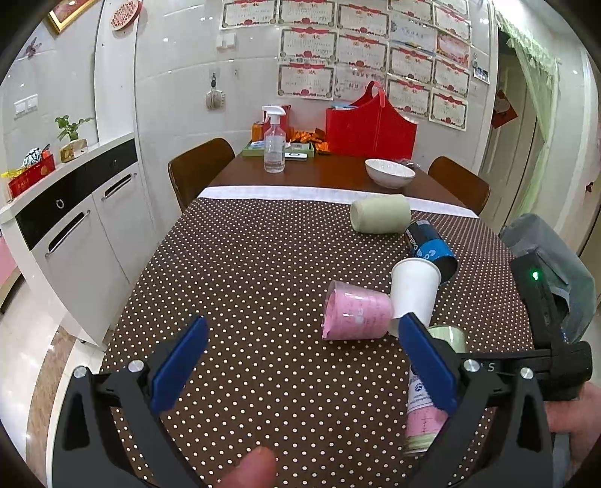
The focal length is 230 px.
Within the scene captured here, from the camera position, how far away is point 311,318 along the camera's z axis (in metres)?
0.29

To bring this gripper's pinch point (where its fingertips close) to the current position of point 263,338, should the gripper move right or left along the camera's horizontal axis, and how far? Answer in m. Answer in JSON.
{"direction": "left", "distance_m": 0.046}

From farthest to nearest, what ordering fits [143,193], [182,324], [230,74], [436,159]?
[143,193] > [436,159] > [230,74] > [182,324]

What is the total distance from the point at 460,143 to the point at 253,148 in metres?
1.20

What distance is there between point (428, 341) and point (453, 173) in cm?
111.8

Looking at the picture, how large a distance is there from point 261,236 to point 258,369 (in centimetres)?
25.3

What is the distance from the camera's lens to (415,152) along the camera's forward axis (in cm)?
112.2

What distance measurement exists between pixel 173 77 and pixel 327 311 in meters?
1.34

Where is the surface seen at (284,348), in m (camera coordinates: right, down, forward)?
(-0.020, 0.113, 0.250)

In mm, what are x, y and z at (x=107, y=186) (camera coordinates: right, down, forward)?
(-987, -331, 828)

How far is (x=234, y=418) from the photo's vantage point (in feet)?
0.59

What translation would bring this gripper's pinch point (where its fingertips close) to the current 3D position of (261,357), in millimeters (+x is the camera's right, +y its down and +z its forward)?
(-45, 86, 109)

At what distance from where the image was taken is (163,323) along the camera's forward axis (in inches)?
10.11

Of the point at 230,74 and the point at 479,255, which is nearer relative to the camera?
the point at 479,255

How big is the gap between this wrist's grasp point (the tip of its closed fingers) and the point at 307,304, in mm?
180

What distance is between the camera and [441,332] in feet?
0.66

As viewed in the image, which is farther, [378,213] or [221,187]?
[221,187]

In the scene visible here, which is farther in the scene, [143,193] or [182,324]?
[143,193]

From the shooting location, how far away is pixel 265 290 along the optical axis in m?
0.32

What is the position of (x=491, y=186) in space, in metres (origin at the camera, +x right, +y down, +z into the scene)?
(1.835, -0.628, 1.617)

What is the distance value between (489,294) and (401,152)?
0.83 m

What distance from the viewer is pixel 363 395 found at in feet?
0.68

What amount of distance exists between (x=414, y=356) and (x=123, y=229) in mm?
1395

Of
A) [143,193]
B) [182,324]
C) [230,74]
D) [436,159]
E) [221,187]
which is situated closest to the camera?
[182,324]

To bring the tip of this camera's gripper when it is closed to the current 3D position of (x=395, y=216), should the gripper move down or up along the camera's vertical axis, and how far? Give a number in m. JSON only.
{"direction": "up", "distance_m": 0.100}

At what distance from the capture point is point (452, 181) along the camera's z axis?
34.84 inches

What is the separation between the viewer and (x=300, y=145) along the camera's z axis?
0.95 metres
